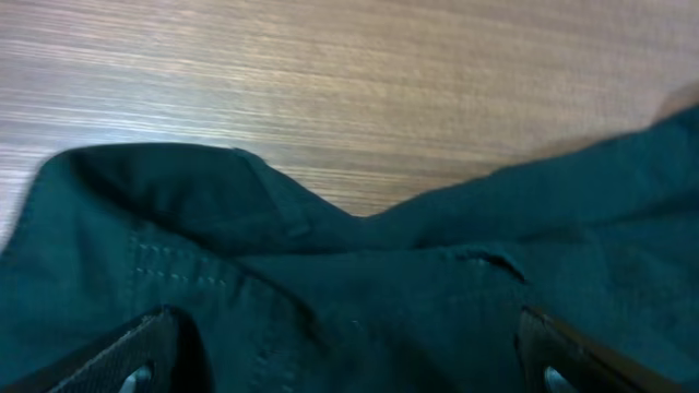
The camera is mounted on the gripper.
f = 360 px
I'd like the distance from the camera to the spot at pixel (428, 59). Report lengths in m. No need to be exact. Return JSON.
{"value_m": 0.26}
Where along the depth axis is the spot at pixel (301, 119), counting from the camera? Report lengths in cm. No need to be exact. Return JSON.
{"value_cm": 23}
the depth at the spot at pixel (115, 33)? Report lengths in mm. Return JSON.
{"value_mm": 233}
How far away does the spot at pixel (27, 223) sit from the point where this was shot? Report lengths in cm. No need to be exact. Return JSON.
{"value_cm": 19}
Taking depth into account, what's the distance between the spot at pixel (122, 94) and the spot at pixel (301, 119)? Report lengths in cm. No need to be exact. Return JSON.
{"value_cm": 11}
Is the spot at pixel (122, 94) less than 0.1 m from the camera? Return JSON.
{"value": false}
